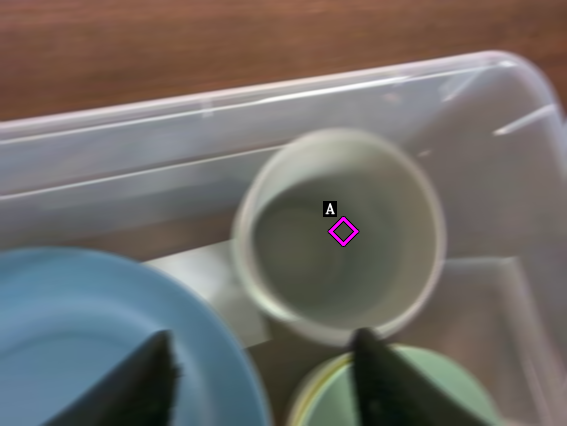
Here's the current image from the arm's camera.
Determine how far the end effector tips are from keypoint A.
around 18.4 centimetres

